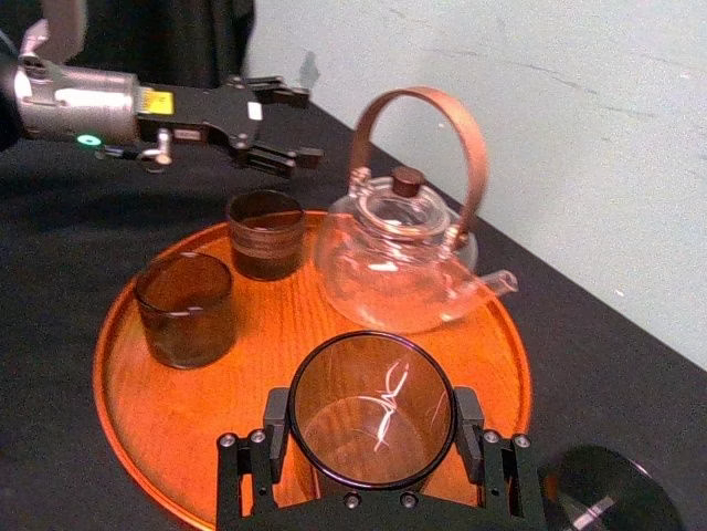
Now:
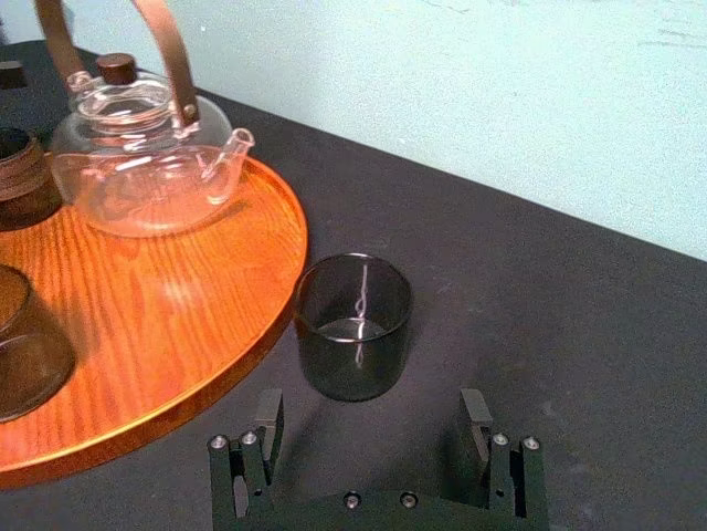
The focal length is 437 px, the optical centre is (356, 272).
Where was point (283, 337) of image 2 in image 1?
hidden
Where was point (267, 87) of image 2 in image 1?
[487, 194]
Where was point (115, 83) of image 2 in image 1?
[400, 194]
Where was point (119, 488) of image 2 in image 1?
out of view
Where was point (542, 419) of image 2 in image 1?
out of view
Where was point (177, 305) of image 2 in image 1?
hidden
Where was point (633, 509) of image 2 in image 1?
out of view
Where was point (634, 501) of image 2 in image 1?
out of view
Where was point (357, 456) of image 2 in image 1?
out of view
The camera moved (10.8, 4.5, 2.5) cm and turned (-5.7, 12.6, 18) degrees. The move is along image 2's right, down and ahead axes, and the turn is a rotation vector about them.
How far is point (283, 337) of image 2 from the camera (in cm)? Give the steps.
Same point in image 1: hidden, so can't triangulate
Depth ≈ 28.7 cm
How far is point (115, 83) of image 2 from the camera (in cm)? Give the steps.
Same point in image 1: (400, 194)
Lens distortion: small
Without the rotation = (400, 194) rotated by (5.7, -12.6, -18) degrees = (271, 153)
Disparity in x = 271 − 115 = 156 px
Pixels from centre = 271 − 356 = -85 px
Depth = (focal length × move right − pixels from centre × move ahead) / disparity = (437 × 10.8 − (-85) × 2.5) / 156 = (4719.6 − (-212.5)) / 156 = 4932.1 / 156 = 31.6 cm
